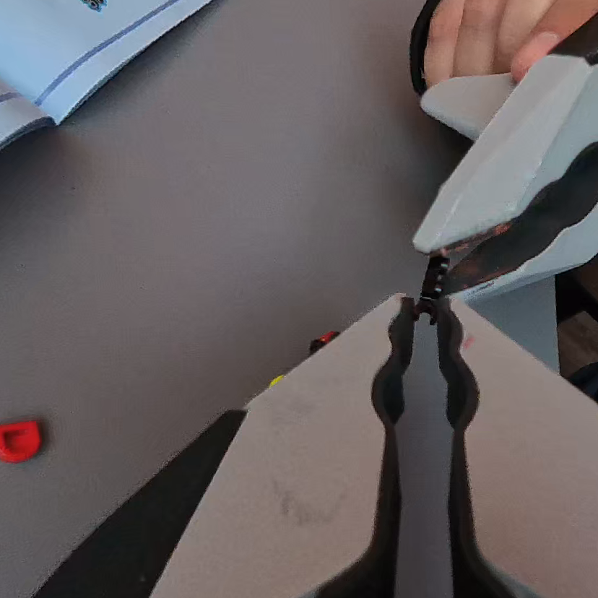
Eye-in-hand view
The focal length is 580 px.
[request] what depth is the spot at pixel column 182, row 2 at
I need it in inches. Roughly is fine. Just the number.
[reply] 9
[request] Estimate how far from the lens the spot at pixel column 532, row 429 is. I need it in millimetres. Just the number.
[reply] 84
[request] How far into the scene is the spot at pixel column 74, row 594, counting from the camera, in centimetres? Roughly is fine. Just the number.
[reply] 7
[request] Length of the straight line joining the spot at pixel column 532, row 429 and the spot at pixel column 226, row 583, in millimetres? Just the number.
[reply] 49
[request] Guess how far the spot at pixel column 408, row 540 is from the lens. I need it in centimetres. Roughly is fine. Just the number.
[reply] 18
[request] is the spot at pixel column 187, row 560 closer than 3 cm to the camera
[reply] no
